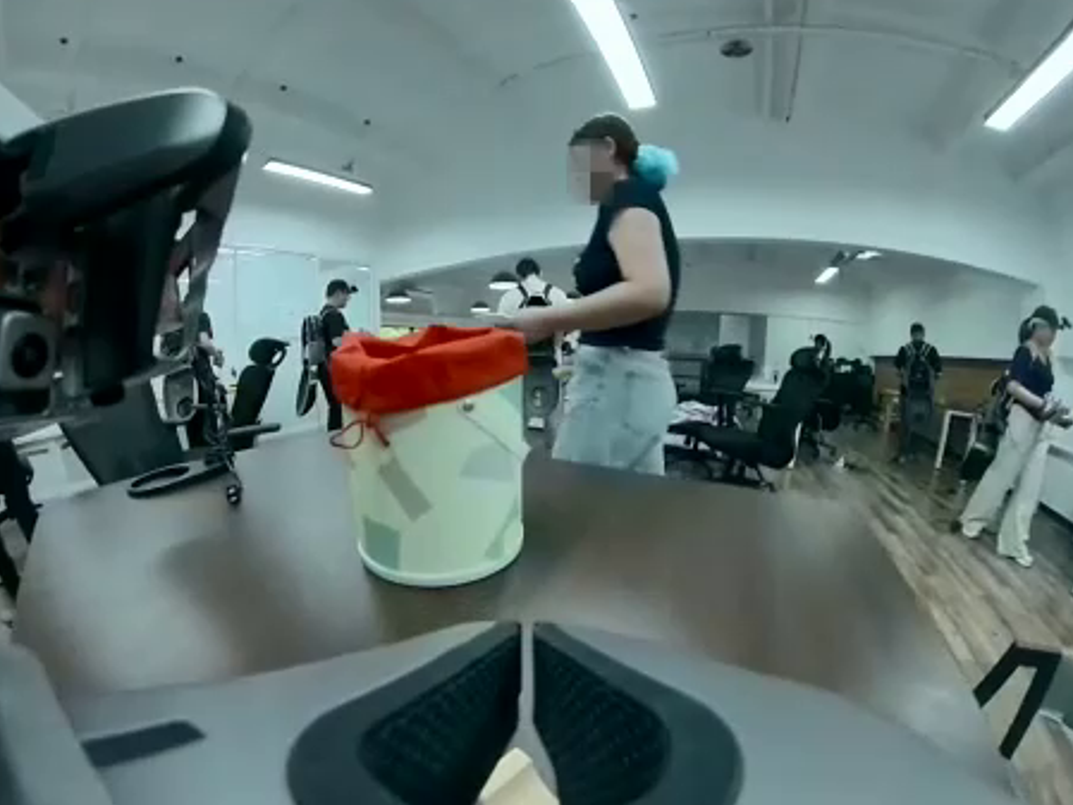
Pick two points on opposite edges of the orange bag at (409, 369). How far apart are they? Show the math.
True span: about 16.5 cm
Edge pixels: (331, 377), (526, 359)
Span in the image = sqrt((526 - 331)^2 + (377 - 359)^2) = 196 px
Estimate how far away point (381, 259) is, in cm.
503.1
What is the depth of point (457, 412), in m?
0.277
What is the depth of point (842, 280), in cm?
399.8
